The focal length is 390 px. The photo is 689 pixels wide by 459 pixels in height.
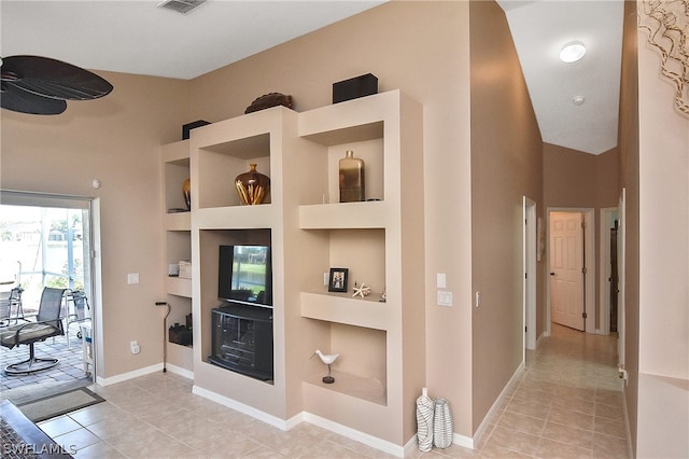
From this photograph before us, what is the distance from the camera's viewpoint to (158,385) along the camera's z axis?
4.09 meters

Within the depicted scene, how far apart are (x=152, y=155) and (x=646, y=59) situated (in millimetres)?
4489

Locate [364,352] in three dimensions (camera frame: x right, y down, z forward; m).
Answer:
(0.17, 1.08, 3.46)

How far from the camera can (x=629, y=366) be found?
293 centimetres

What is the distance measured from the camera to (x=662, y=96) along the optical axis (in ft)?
7.15

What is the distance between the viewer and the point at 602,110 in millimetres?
5113

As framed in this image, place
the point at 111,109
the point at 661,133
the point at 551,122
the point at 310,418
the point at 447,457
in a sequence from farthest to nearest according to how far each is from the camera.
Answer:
the point at 551,122 > the point at 111,109 > the point at 310,418 > the point at 447,457 > the point at 661,133

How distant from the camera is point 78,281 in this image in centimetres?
397

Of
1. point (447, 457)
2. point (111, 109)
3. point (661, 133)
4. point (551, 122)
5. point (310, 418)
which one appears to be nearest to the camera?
point (661, 133)

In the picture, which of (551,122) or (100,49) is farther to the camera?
(551,122)

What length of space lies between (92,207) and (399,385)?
3.50 meters

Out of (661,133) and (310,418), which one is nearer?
(661,133)

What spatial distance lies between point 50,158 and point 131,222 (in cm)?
95

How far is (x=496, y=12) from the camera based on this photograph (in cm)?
349

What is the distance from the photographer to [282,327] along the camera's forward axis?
3.19 m

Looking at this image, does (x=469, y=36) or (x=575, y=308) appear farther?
(x=575, y=308)

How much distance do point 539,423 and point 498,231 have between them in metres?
1.64

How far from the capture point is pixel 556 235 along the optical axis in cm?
684

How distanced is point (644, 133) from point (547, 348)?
4053 millimetres

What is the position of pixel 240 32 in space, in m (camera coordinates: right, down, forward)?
(-0.95, -1.80, 3.62)

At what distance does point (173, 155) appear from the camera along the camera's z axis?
4.41m

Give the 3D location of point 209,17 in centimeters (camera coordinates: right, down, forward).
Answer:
(-111, -173, 323)

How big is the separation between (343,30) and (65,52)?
96.4 inches
